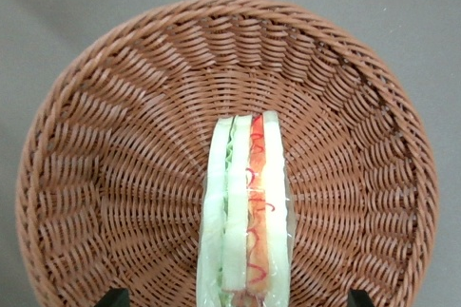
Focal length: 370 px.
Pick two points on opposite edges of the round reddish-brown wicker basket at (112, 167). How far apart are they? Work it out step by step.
True size ~ 29.2 cm
Edges: (16, 198), (436, 198)
Size in the image = 436 - 16 = 420 px
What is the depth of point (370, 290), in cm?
28.4
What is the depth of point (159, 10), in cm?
24.5
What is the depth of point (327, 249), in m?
0.302
